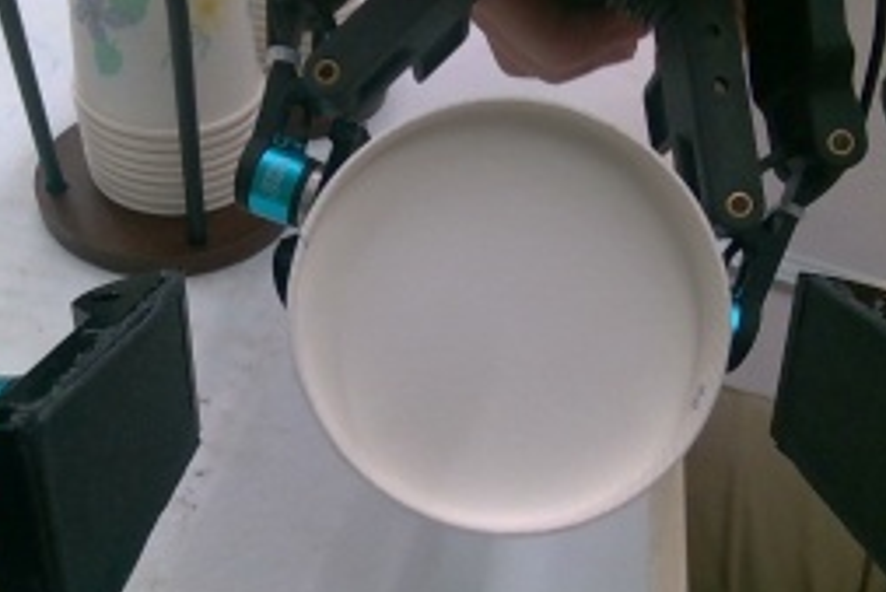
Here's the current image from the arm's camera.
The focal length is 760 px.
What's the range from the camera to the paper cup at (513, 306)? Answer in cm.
10.3cm
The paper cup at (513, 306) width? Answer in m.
0.059m
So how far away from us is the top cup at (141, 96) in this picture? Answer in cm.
26.2cm
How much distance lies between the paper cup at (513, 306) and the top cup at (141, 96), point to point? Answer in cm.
20.6cm
